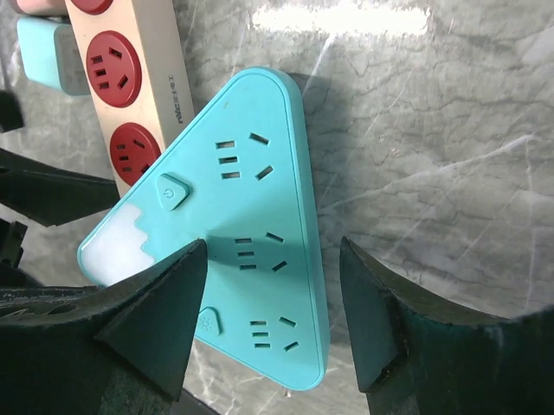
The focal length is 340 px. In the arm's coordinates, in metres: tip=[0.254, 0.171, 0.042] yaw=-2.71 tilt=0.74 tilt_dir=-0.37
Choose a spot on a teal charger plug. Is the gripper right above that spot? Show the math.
Teal charger plug: at (53, 64)
Where the gripper would land: (271, 247)
Offset right in the picture ≈ -0.165 m
Offset up in the picture ≈ 0.079 m
Picture right, in the arm's axes = (cos(yaw), sin(yaw)) = (cos(-2.71), sin(-2.71)) = (-0.908, -0.418)
Picture up, in the arm's axes = (-sin(yaw), cos(yaw)) = (0.418, -0.908)
Move = offset right × picture right + offset up × picture up = -0.165 × (-0.908, -0.418) + 0.079 × (0.418, -0.908) = (0.183, -0.003) m
Goal = tip + move = (0.254, 0.171) + (0.183, -0.003) = (0.437, 0.168) m
Length of the move = √(0.183² + (-0.003)²) = 0.183 m
Lined up (within 0.02 m)? 0.183 ≥ 0.02, so no
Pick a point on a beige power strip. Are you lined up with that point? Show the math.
Beige power strip: at (133, 60)
Where the gripper would land: (271, 247)
Offset right in the picture ≈ -0.081 m
Offset up in the picture ≈ 0.078 m
Picture right, in the arm's axes = (cos(yaw), sin(yaw)) = (cos(-2.71), sin(-2.71)) = (-0.908, -0.418)
Picture up, in the arm's axes = (-sin(yaw), cos(yaw)) = (0.418, -0.908)
Move = offset right × picture right + offset up × picture up = -0.081 × (-0.908, -0.418) + 0.078 × (0.418, -0.908) = (0.106, -0.037) m
Goal = tip + move = (0.254, 0.171) + (0.106, -0.037) = (0.360, 0.134) m
Length of the move = √(0.106² + (-0.037)²) = 0.112 m
Lined up (within 0.02 m)? 0.112 ≥ 0.02, so no
